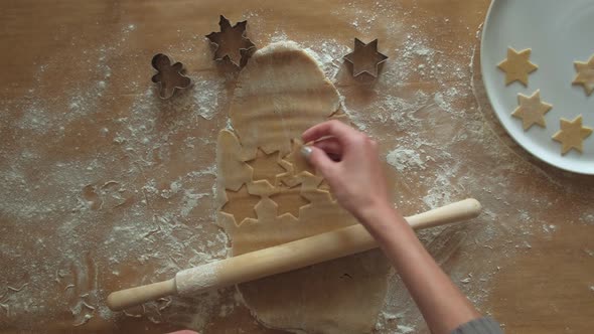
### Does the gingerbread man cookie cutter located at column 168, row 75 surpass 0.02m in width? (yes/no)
Yes

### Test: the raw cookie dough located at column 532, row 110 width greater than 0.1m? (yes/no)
No

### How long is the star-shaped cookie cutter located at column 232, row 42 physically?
0.064m

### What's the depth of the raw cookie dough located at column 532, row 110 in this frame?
0.873m

